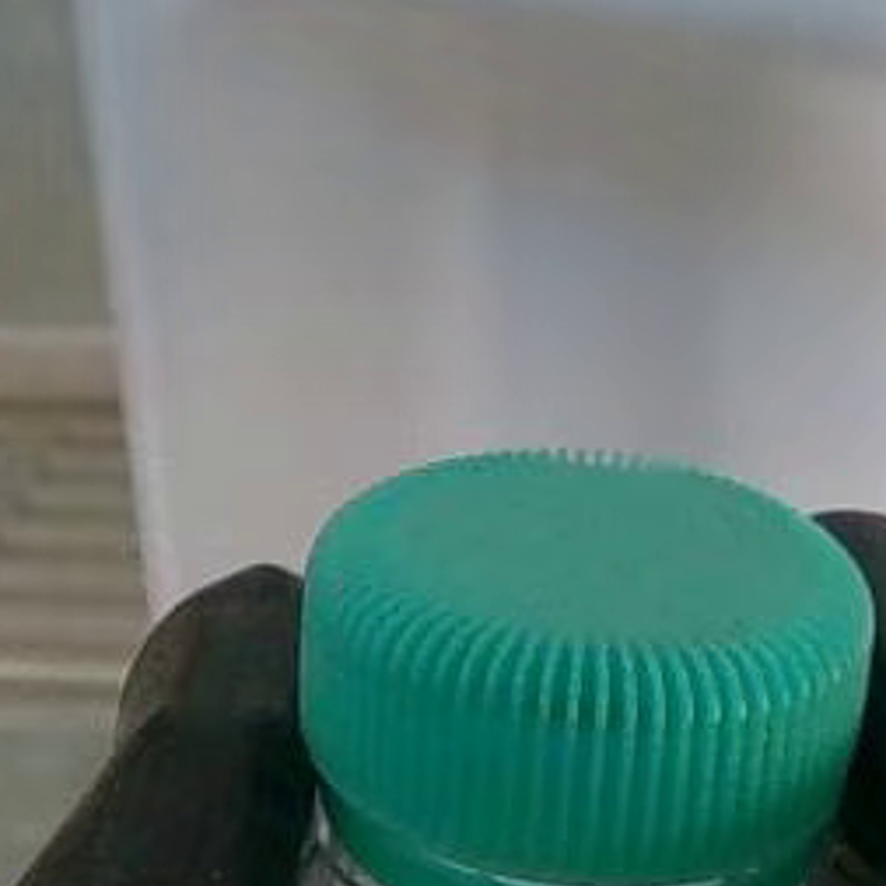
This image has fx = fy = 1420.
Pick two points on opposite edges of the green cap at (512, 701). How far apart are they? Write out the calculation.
Real size ≈ 2.9 cm
Opposite edges: (300, 678), (857, 740)
Apparent size = √((857 - 300)² + (740 - 678)²) = 560 px
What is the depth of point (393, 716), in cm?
6.8
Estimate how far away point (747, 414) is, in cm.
23.8
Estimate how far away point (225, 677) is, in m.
0.078
